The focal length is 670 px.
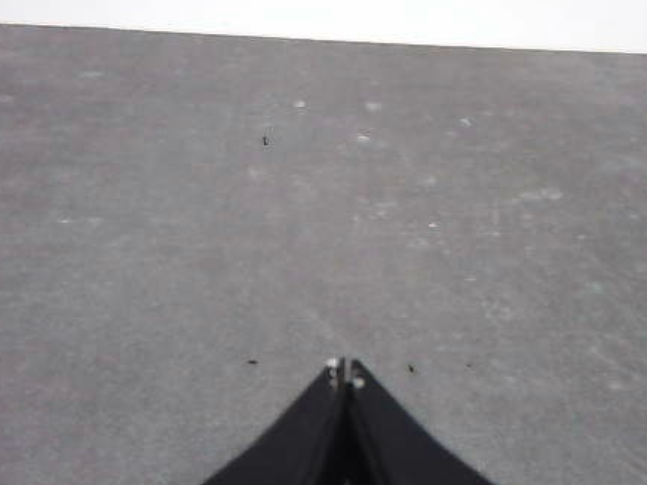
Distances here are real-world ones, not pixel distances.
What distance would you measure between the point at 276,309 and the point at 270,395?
60mm

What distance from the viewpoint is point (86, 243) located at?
0.386m

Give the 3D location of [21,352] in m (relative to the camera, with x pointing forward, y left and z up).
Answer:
(0.310, 0.136, -0.050)

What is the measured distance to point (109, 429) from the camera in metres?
0.274

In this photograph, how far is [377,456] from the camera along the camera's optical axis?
92 mm

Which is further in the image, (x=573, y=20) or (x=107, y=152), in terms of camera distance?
(x=573, y=20)

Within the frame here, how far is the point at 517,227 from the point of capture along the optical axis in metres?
0.429

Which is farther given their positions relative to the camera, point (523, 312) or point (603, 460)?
point (523, 312)

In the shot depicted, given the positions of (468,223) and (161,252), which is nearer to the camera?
(161,252)

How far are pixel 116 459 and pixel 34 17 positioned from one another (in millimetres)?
628

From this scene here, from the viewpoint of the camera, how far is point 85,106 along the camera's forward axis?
558 millimetres

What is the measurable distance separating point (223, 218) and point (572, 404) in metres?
0.227

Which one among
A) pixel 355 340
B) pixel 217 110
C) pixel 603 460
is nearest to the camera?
pixel 603 460

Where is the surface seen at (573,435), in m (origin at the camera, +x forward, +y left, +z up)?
(0.283, -0.106, -0.082)

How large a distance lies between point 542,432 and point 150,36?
60.8 centimetres

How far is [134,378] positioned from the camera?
0.979 feet

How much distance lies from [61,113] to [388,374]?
0.372 metres

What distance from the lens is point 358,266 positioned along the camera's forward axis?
381 millimetres

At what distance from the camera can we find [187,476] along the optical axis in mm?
257

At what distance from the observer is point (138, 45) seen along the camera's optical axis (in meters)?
0.704

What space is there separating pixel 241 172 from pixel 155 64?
0.800 ft

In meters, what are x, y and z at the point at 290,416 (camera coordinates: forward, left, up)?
(0.105, 0.005, -0.027)

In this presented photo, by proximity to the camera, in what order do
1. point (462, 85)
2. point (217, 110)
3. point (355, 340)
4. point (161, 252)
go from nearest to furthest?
point (355, 340), point (161, 252), point (217, 110), point (462, 85)
